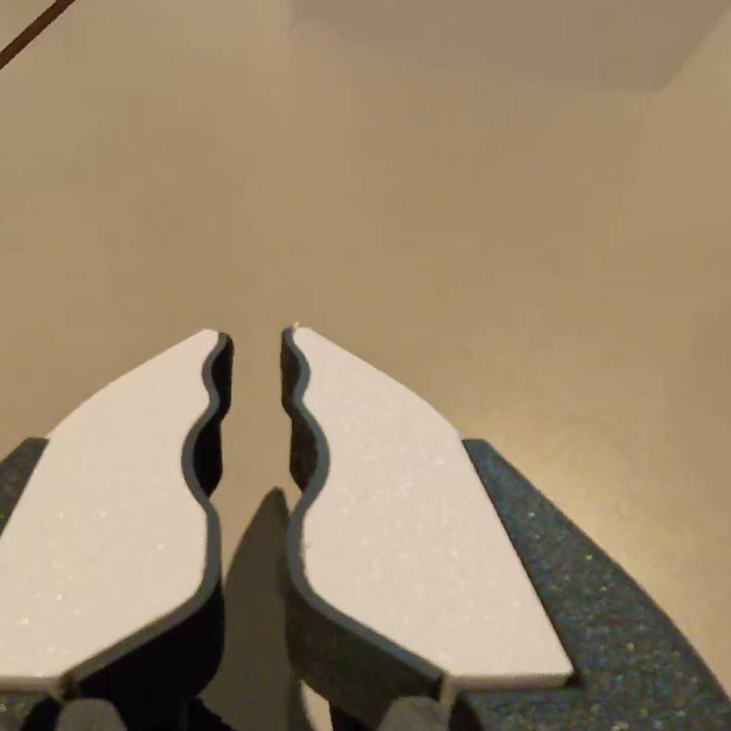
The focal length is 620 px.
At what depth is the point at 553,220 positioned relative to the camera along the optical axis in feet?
0.73

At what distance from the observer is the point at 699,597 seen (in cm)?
15.2

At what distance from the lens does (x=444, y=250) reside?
0.732 ft

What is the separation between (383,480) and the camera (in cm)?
9.0

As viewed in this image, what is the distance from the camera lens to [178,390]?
0.10 m

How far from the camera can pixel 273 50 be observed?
31.8 cm

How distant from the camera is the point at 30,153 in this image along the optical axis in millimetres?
309

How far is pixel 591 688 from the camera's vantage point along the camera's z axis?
67mm
